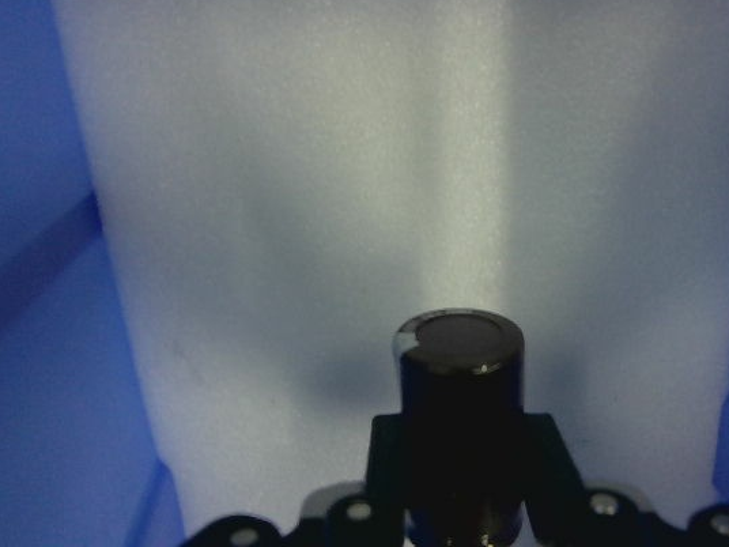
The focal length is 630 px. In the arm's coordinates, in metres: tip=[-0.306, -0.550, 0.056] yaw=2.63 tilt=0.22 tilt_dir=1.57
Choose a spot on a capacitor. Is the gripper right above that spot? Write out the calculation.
Capacitor: at (459, 391)
Spot straight below the gripper: (462, 452)
Gap right in the picture ≈ -0.004 m
Gap up in the picture ≈ 0.028 m
Picture right, in the arm's axes = (cos(yaw), sin(yaw)) = (cos(2.63), sin(2.63)) = (-0.872, 0.490)
Picture up, in the arm's axes = (-sin(yaw), cos(yaw)) = (-0.490, -0.872)
Move = gap right * picture right + gap up * picture up = -0.004 * (-0.872, 0.490) + 0.028 * (-0.490, -0.872) = (-0.010, -0.026) m
New position = tip + move = (-0.306, -0.550) + (-0.010, -0.026) = (-0.316, -0.576) m
Distance to move = sqrt((-0.010)^2 + (-0.026)^2) = 0.028 m
Lined up (within 0.02 m)? 0.028 >= 0.02, so no
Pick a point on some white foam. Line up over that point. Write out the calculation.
White foam: at (386, 124)
Spot straight below the gripper: (462, 452)
Gap right in the picture ≈ -0.014 m
Gap up in the picture ≈ 0.078 m
Picture right, in the arm's axes = (cos(yaw), sin(yaw)) = (cos(2.63), sin(2.63)) = (-0.872, 0.490)
Picture up, in the arm's axes = (-sin(yaw), cos(yaw)) = (-0.490, -0.872)
Move = gap right * picture right + gap up * picture up = -0.014 * (-0.872, 0.490) + 0.078 * (-0.490, -0.872) = (-0.026, -0.075) m
New position = tip + move = (-0.306, -0.550) + (-0.026, -0.075) = (-0.332, -0.625) m
Distance to move = sqrt((-0.026)^2 + (-0.075)^2) = 0.079 m
Lined up to begin with (within 0.02 m)? 0.079 >= 0.02, so no
